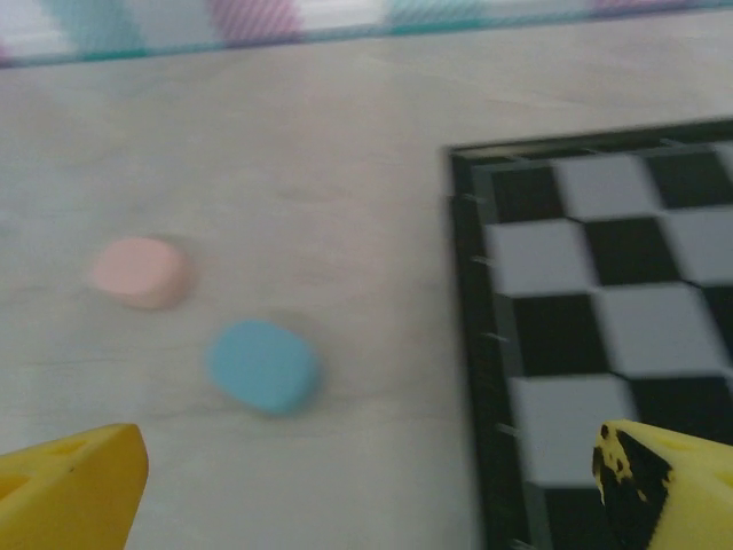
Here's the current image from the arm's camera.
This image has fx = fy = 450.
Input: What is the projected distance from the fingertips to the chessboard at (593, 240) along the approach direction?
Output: Around 132mm forward.
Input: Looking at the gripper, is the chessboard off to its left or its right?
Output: Looks like right.
